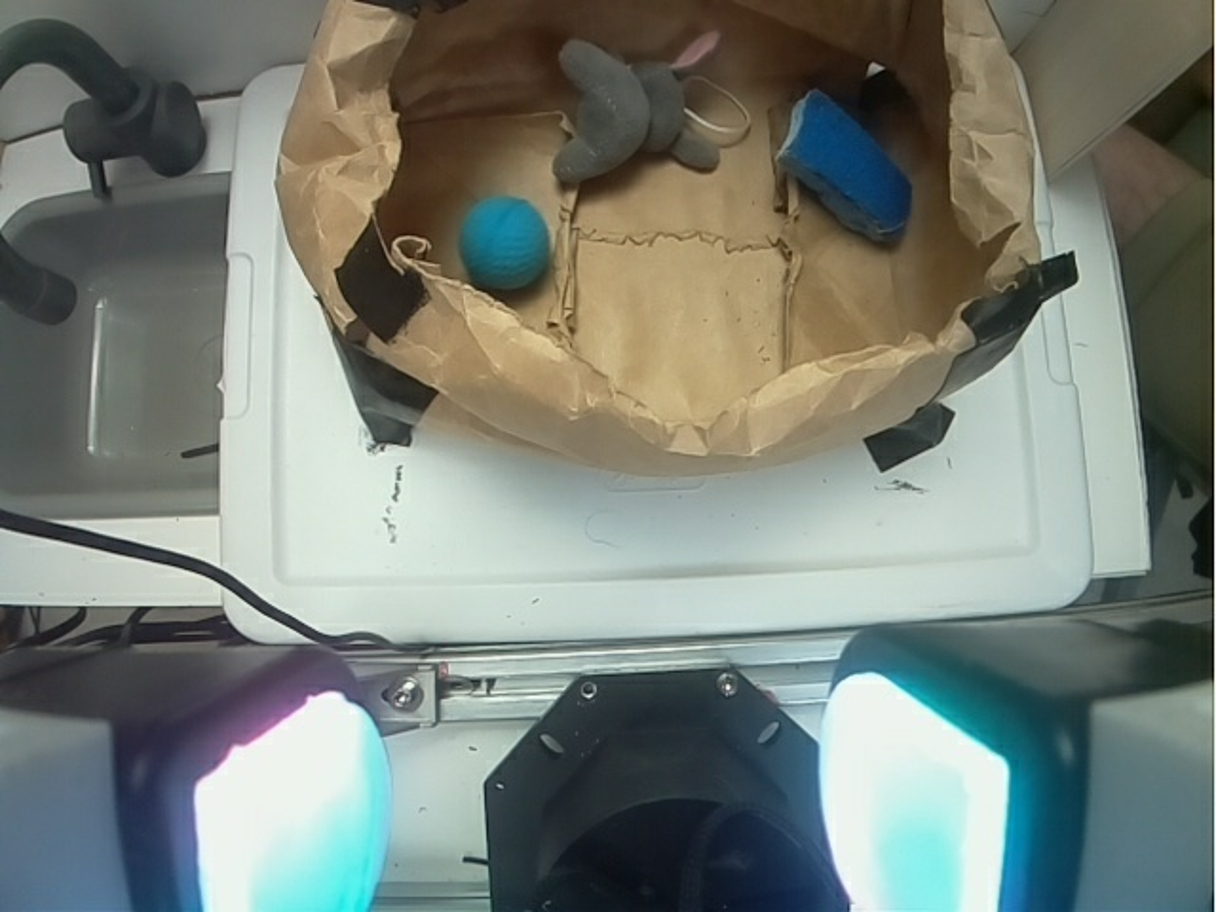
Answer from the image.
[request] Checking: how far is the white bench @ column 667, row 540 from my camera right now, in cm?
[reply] ~29.0 cm
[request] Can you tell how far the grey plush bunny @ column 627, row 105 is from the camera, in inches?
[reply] ~10.6 in
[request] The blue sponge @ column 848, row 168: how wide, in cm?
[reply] ~3.3 cm
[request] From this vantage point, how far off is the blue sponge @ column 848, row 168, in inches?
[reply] ~10.6 in
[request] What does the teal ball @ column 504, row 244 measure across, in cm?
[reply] ~4.2 cm
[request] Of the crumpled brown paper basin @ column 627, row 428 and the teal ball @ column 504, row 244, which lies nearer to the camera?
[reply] the crumpled brown paper basin
